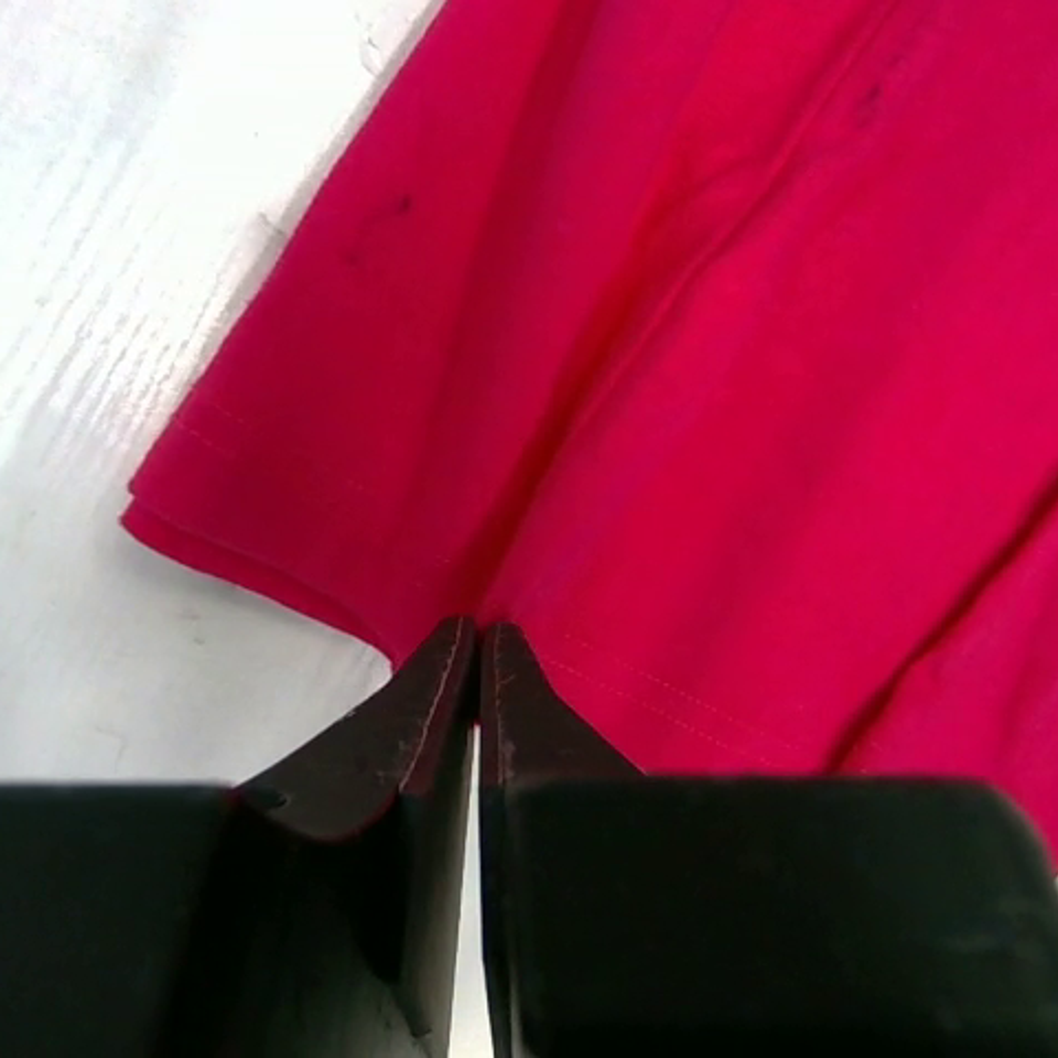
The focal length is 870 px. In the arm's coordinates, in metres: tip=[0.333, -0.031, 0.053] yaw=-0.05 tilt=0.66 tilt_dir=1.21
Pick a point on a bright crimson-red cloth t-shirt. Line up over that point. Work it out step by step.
Bright crimson-red cloth t-shirt: at (759, 351)
Going straight down, the gripper lands at: (481, 640)
Offset right in the picture ≈ 0.062 m
Offset up in the picture ≈ 0.048 m
Picture right, in the arm's axes = (cos(yaw), sin(yaw)) = (cos(-0.05), sin(-0.05)) = (0.999, -0.050)
Picture up, in the arm's axes = (-sin(yaw), cos(yaw)) = (0.050, 0.999)
Move = offset right × picture right + offset up × picture up = 0.062 × (0.999, -0.050) + 0.048 × (0.050, 0.999) = (0.064, 0.045) m
New position = tip + move = (0.333, -0.031) + (0.064, 0.045) = (0.397, 0.014) m
Distance to move = √(0.064² + 0.045²) = 0.078 m
Already lined up (within 0.02 m)? 0.078 ≥ 0.02, so no
